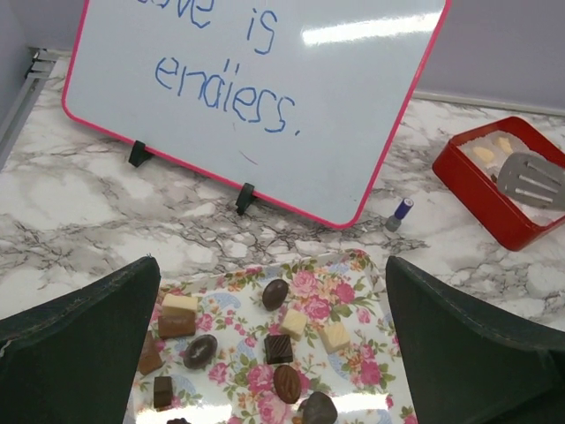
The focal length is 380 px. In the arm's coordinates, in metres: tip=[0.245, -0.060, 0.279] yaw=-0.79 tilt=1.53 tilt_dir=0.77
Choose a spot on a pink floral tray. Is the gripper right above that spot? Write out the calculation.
Pink floral tray: at (224, 393)
Spot straight below the gripper: (231, 407)
Gap right in the picture ~ -0.007 m
Gap up in the picture ~ 0.011 m
Picture right, in the arm's axes = (cos(yaw), sin(yaw)) = (cos(-0.79), sin(-0.79)) = (0.704, -0.710)
Picture up, in the arm's axes = (-sin(yaw), cos(yaw)) = (0.710, 0.704)
Move = gap right * picture right + gap up * picture up = -0.007 * (0.704, -0.710) + 0.011 * (0.710, 0.704) = (0.003, 0.013) m
New position = tip + move = (0.245, -0.060) + (0.003, 0.013) = (0.248, -0.047) m
Distance to move = sqrt(0.003**2 + 0.013**2) = 0.013 m
Lined up (within 0.02 m)? 0.013 < 0.02, so yes
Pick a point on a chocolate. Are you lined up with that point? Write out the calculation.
Chocolate: at (201, 348)
Spot straight below the gripper: (231, 407)
Gap right in the picture ~ -0.033 m
Gap up in the picture ~ 0.047 m
Picture right, in the arm's axes = (cos(yaw), sin(yaw)) = (cos(-0.79), sin(-0.79)) = (0.704, -0.710)
Picture up, in the arm's axes = (-sin(yaw), cos(yaw)) = (0.710, 0.704)
Move = gap right * picture right + gap up * picture up = -0.033 * (0.704, -0.710) + 0.047 * (0.710, 0.704) = (0.010, 0.057) m
New position = tip + move = (0.245, -0.060) + (0.010, 0.057) = (0.255, -0.003) m
Distance to move = sqrt(0.010**2 + 0.057**2) = 0.058 m
Lined up (within 0.02 m)? 0.058 >= 0.02, so no
